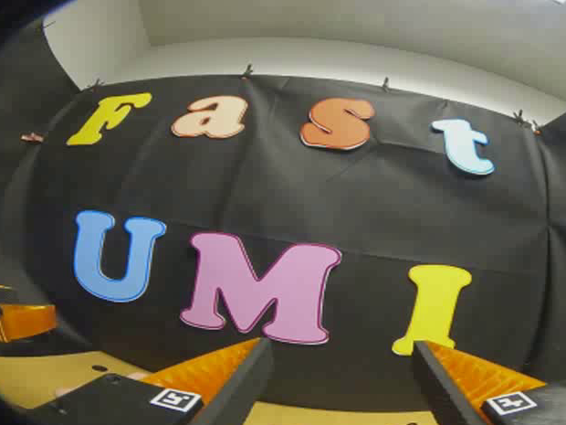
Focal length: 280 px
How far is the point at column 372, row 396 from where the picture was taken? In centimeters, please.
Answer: The point at column 372, row 396 sits about 50.3 centimeters away.
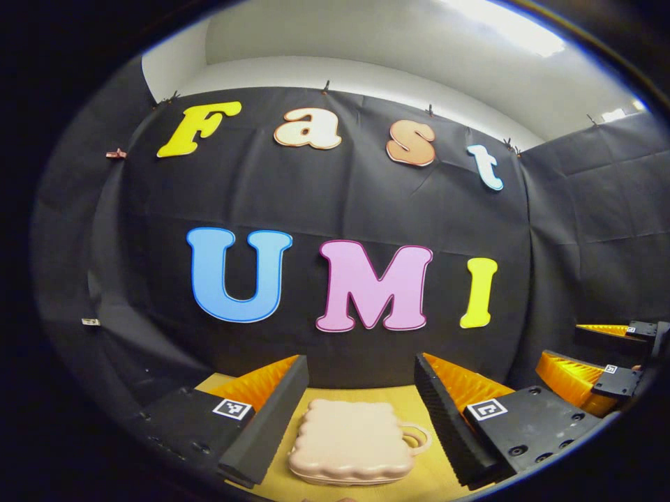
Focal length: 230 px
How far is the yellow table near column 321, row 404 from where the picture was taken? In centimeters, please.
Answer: The yellow table near column 321, row 404 sits about 42.9 centimeters away.
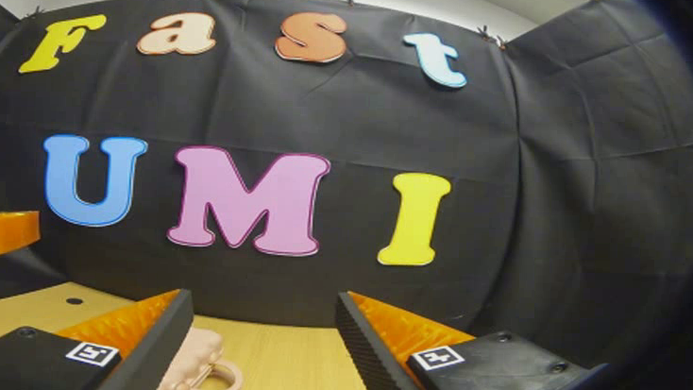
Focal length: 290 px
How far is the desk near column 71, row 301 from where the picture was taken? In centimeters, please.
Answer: The desk near column 71, row 301 sits about 44.8 centimeters away.
